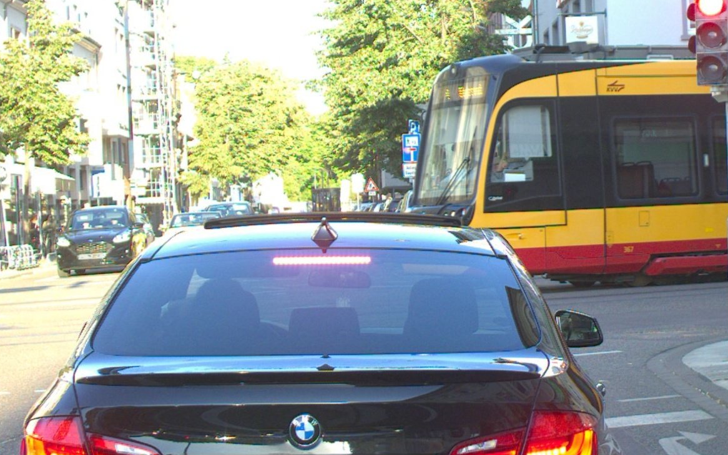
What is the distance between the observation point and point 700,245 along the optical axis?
30.9m

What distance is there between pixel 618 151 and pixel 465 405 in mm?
25122

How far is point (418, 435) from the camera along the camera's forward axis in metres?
5.63

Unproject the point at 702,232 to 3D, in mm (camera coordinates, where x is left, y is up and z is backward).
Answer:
(-4916, -73, -30904)

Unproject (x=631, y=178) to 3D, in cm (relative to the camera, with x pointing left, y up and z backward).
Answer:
(-381, 69, -3037)

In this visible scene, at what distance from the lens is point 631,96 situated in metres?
30.4

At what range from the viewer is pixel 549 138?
3268cm

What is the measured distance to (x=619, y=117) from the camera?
100 feet

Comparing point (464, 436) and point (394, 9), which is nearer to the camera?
point (464, 436)

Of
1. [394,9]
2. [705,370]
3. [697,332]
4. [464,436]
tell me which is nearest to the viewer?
[464,436]

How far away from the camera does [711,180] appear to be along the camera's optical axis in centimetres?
3348

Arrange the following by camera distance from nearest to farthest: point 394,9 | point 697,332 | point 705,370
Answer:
point 705,370 → point 697,332 → point 394,9

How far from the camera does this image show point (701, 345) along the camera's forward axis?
2038 centimetres

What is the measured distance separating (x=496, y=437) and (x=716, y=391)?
10.4 meters

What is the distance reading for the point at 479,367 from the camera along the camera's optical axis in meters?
5.64

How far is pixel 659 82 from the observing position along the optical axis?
30.7 meters

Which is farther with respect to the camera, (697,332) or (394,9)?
(394,9)

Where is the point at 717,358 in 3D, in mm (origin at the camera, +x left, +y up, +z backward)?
(-3082, -1133, -18532)

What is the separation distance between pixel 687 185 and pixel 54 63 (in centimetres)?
3936

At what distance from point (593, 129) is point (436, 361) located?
25.0 meters

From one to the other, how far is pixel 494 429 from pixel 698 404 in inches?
375

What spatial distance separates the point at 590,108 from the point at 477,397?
82.5ft

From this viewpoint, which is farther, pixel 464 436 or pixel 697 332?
pixel 697 332
